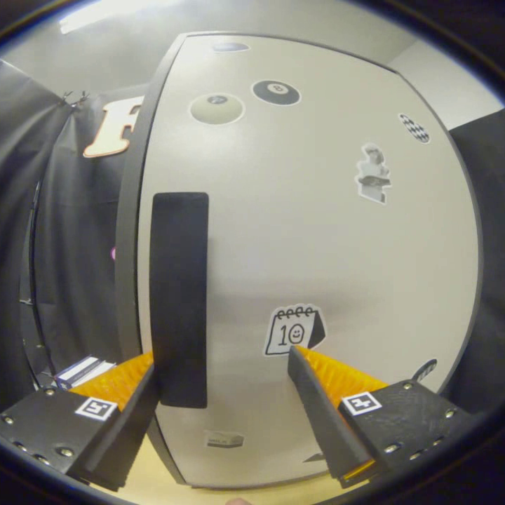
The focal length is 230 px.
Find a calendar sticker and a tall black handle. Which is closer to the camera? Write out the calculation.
Calendar sticker: pixel (294, 330), depth ≈ 14.4 cm
Tall black handle: pixel (179, 294), depth ≈ 10.9 cm
Compare the depths: 10.9 < 14.4
Answer: tall black handle
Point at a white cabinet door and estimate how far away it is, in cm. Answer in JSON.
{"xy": [309, 231], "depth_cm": 14.3}
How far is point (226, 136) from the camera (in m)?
0.144
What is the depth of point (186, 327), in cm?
11.0
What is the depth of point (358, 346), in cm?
14.4
